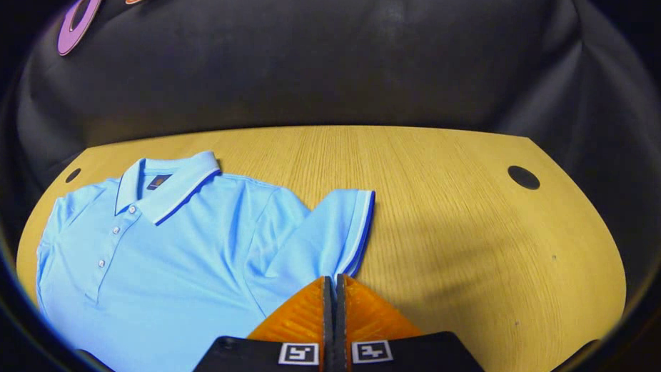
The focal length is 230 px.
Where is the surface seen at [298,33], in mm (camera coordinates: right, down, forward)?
(-43, -226, 234)

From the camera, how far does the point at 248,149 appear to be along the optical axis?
29.5 cm

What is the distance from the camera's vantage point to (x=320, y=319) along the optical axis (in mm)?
89

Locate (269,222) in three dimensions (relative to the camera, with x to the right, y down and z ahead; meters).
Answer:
(-0.054, 0.036, 0.193)

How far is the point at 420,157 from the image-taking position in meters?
0.268

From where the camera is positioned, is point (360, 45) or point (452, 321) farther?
point (360, 45)

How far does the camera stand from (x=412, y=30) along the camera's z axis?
227 millimetres

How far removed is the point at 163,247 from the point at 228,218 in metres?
0.074

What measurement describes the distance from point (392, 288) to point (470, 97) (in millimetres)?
352

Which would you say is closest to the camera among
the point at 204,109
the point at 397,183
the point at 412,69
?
the point at 397,183

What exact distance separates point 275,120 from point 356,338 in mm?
339

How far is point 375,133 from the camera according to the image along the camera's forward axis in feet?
1.047

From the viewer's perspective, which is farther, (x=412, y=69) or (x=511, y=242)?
(x=412, y=69)

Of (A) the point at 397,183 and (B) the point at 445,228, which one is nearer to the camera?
(B) the point at 445,228

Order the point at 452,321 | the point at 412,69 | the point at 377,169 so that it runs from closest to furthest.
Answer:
the point at 452,321
the point at 377,169
the point at 412,69

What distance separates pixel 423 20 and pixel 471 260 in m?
0.333

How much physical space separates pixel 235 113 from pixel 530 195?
44.2cm

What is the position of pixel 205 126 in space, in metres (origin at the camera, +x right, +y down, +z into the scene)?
(-0.215, -0.114, 0.338)

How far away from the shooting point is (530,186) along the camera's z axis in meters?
0.214

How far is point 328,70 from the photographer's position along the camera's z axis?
278 millimetres

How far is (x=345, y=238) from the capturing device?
16.0cm

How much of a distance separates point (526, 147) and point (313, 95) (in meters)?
0.388

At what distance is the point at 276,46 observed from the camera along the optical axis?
0.247 metres
